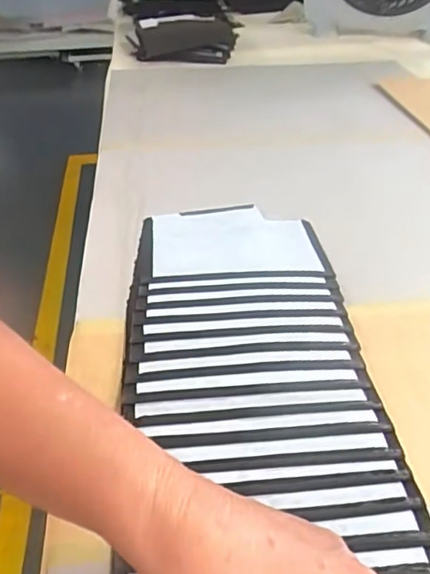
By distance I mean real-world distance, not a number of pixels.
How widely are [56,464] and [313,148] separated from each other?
606 mm

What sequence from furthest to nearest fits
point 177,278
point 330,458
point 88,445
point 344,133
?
1. point 344,133
2. point 177,278
3. point 330,458
4. point 88,445

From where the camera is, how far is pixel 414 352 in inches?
17.42

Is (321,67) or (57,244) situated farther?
(57,244)

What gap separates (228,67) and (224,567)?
94.7cm

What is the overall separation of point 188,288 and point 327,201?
14.16 inches

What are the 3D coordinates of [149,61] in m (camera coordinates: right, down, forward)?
(-0.119, -0.411, 1.005)

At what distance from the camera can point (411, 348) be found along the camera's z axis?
17.54 inches

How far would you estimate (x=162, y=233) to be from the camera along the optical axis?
552 millimetres

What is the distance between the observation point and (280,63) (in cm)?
101.9

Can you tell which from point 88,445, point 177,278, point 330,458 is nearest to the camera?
point 88,445

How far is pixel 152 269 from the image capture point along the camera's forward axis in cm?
49.8

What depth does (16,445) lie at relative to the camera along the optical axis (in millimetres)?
225

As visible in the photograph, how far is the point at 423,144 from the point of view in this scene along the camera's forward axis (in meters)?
0.68

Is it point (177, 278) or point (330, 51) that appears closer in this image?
point (177, 278)

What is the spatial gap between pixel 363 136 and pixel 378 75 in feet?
0.69

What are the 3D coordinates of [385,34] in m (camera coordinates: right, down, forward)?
(0.330, -0.487, 1.070)

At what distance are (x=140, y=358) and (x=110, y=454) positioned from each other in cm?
20.0

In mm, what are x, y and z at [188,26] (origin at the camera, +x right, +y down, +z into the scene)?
(-47, -472, 995)

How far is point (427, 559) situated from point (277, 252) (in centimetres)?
28.1

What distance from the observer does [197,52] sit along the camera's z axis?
1.01 metres

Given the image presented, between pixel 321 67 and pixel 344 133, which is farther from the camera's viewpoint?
pixel 321 67

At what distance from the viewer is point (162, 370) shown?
0.41 metres
